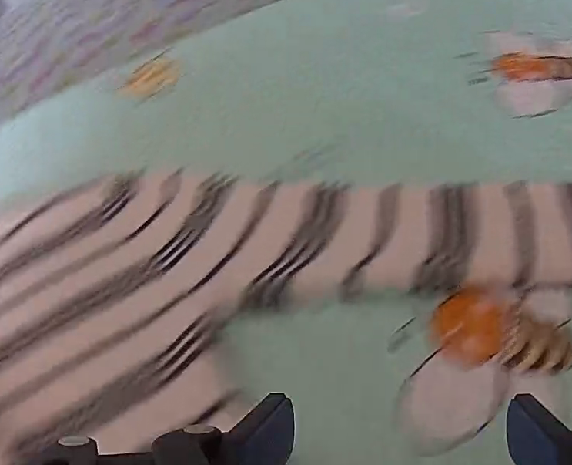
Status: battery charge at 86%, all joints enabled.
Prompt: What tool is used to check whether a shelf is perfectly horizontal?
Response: A spirit level

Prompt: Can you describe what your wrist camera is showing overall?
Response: A pale garment with dark stripes is lying on a light green surface decorated with cartoon-like pictures. Dark gripper parts show along the bottom edge, and the image is rather blurry.

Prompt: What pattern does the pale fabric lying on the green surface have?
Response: It has dark stripes of varying thickness.

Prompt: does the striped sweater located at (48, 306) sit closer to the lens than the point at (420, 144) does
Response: Yes.

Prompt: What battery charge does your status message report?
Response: The battery charge is reported as 86%.

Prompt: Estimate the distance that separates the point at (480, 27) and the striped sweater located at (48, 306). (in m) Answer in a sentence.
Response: The segment joining the point at (480, 27) and the striped sweater located at (48, 306) has a length of 0.524 m.

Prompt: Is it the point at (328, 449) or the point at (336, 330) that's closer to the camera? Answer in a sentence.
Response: Of the point at (328, 449) and the point at (336, 330), nearest the camera position is the point at (328, 449).

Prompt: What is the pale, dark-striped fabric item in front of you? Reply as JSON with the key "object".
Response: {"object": "striped garment"}

